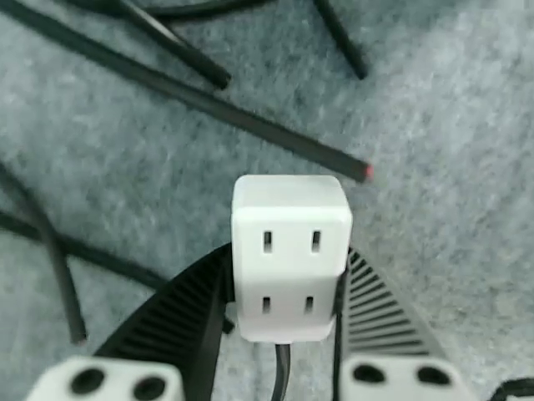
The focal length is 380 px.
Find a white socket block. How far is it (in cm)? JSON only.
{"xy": [292, 220], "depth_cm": 9.9}
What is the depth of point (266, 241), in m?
0.10
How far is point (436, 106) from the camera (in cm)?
12.4
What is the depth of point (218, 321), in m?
0.11
